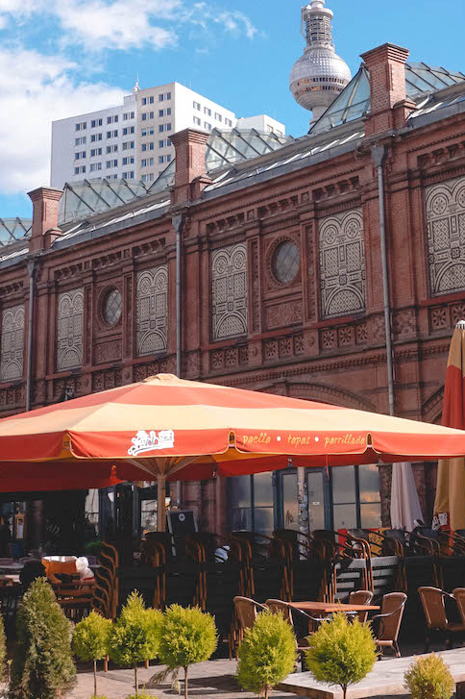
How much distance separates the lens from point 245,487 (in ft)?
83.8

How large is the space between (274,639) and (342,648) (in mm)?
416

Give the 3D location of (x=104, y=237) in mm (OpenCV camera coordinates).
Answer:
(-3341, -2958, 29168)

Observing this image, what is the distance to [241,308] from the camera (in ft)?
83.1

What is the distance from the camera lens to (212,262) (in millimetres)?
26272

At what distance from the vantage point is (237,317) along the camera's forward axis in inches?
1000

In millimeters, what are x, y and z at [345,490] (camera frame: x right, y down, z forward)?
(2327, 2821, 23045)

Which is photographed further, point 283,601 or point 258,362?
point 258,362

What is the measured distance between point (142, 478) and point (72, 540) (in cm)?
385

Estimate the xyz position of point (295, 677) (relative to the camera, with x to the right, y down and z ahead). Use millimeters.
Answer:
(402, 1989, 7149)

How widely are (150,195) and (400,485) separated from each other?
47.5 ft

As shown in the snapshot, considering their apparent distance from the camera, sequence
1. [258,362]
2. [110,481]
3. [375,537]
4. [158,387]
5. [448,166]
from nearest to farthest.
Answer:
1. [158,387]
2. [110,481]
3. [375,537]
4. [448,166]
5. [258,362]

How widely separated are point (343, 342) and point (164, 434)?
13.9 m

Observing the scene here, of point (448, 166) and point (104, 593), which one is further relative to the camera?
point (448, 166)

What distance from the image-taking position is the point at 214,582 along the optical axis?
12595 millimetres

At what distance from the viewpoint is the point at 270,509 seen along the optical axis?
976 inches

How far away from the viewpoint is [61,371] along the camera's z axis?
3045 centimetres

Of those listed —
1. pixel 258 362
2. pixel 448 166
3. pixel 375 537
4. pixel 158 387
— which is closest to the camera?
pixel 158 387

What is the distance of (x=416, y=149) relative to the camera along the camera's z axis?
70.1 ft

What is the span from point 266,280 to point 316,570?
40.0 ft

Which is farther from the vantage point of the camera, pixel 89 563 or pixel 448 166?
pixel 448 166

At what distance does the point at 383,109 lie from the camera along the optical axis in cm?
2203

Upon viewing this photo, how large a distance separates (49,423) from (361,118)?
54.2 ft
